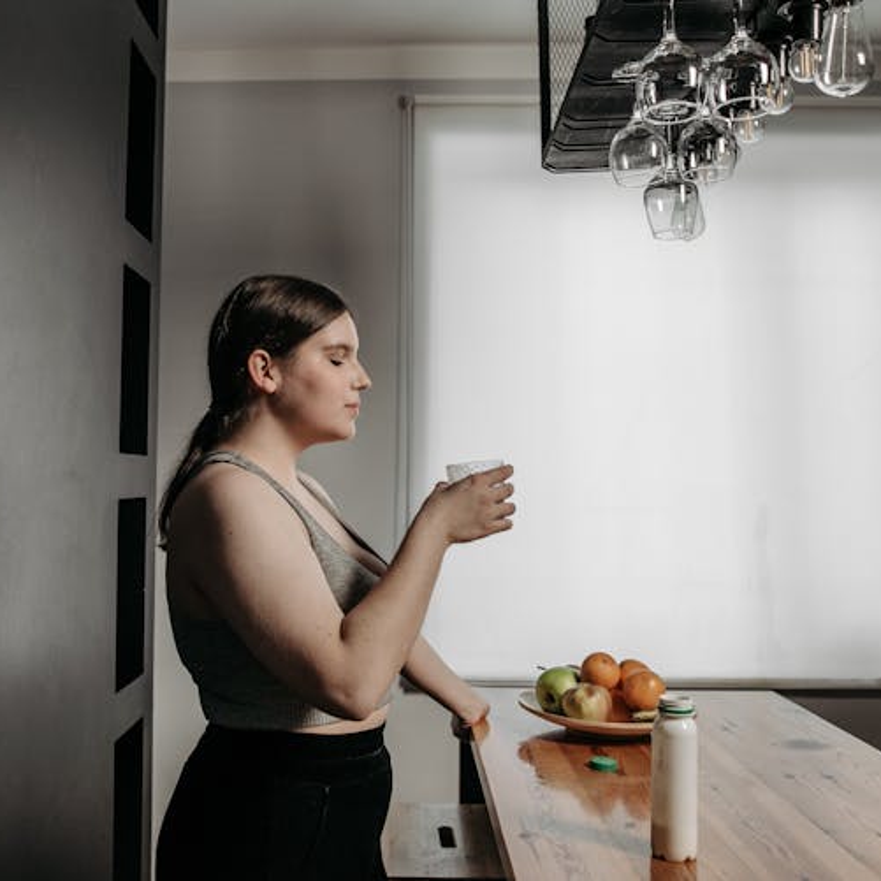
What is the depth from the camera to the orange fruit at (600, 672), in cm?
178.6
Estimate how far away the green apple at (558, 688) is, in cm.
178.3
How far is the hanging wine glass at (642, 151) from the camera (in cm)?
148.8
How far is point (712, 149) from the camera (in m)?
1.489
